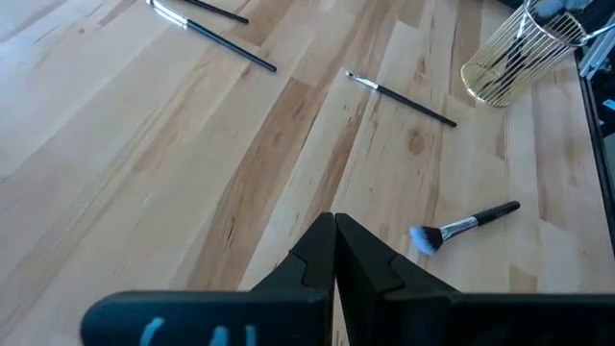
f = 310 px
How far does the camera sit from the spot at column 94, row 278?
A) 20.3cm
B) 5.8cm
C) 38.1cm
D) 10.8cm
A
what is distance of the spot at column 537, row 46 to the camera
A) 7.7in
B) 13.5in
B
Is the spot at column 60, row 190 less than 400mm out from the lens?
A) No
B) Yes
B
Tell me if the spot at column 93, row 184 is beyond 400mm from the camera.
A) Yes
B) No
B
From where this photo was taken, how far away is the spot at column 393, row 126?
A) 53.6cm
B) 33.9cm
B
